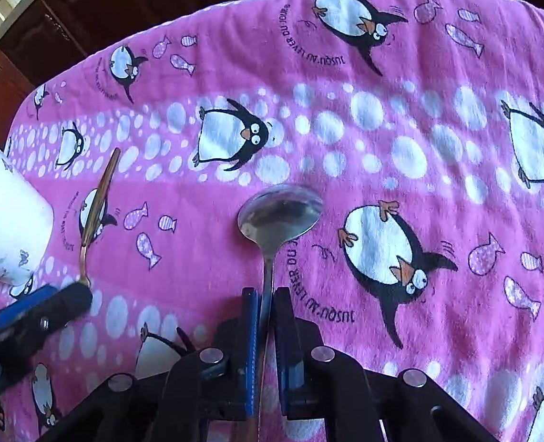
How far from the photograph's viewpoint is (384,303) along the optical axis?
0.360ft

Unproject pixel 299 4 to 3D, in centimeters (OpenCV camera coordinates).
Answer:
(1.9, -13.7, 15.0)

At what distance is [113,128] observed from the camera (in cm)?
22.5

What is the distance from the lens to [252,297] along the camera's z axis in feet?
0.37

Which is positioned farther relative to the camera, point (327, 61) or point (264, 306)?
point (327, 61)

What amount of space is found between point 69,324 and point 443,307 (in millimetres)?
210

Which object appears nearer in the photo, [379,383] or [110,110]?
[379,383]

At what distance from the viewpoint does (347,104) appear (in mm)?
155

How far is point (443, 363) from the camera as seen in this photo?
0.09 metres

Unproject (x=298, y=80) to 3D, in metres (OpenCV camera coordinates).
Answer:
(0.017, -0.085, 0.164)

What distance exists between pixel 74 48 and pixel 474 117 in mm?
1146

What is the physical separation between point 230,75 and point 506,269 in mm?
194

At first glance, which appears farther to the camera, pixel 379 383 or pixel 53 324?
pixel 53 324

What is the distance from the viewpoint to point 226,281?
135mm

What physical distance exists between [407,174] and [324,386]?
103 mm

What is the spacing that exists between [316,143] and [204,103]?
8.9 cm

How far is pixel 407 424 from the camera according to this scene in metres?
0.05

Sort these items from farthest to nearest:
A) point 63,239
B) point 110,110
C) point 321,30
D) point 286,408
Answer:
point 110,110, point 63,239, point 321,30, point 286,408

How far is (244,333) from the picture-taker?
0.300ft

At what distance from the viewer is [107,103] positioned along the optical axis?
22.7 cm

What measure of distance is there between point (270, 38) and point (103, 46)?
93.4 cm

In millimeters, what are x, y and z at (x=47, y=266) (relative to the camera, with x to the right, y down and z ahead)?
(-178, 36, 182)

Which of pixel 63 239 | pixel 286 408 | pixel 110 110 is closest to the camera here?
pixel 286 408
